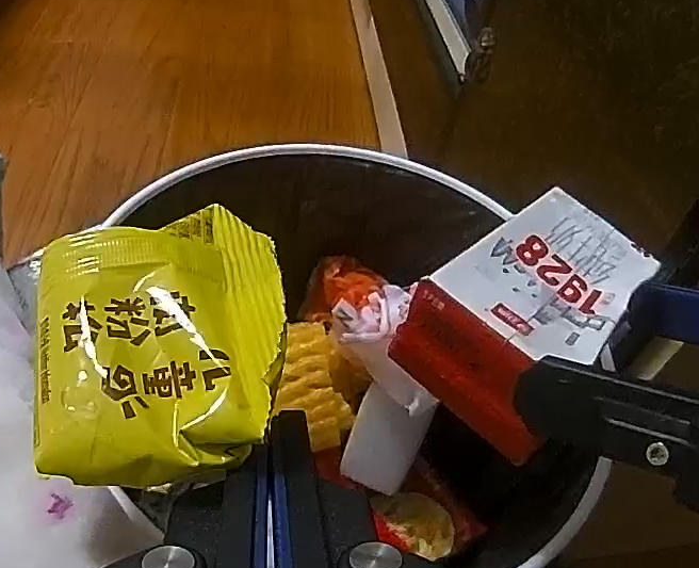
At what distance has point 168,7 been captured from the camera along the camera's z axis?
1.301 m

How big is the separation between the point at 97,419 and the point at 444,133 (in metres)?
0.655

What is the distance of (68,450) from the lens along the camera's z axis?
9.3 cm

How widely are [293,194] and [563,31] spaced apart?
284 mm

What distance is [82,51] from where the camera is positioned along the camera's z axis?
1120mm

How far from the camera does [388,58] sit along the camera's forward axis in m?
1.013

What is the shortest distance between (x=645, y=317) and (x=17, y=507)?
0.194 m

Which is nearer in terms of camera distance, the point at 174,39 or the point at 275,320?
the point at 275,320

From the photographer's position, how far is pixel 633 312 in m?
0.193

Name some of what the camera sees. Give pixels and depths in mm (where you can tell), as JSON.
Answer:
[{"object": "dark glass-fronted cabinet", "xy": [630, 47]}, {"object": "round bin", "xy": [257, 166], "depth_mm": 278}, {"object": "yellow snack packet", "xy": [150, 356], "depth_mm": 102}, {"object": "carton", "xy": [534, 303], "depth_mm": 169}]

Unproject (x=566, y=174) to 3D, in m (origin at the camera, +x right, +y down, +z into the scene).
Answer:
(0.157, -0.077, 0.453)

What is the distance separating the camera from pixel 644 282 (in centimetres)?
19.3

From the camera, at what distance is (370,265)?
0.324 meters

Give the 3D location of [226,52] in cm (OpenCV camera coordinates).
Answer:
(-23.3, -45.1, 121.5)

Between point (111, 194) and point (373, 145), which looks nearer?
point (111, 194)

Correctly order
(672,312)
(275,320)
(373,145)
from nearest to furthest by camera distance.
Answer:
1. (275,320)
2. (672,312)
3. (373,145)

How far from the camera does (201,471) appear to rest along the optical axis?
9.8 centimetres

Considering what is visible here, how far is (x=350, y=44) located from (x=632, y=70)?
1050mm
